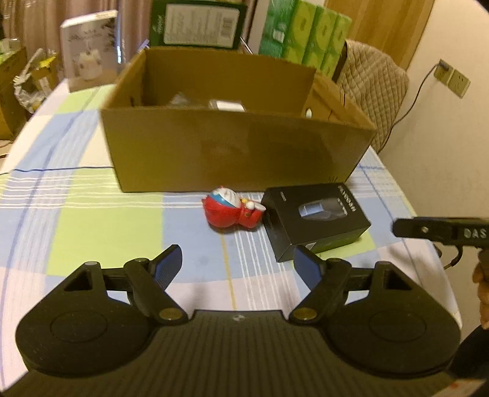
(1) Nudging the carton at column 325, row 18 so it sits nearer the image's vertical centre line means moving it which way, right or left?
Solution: left
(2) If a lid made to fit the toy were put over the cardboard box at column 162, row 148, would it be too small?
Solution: yes
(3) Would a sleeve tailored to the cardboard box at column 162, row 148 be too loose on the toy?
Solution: yes
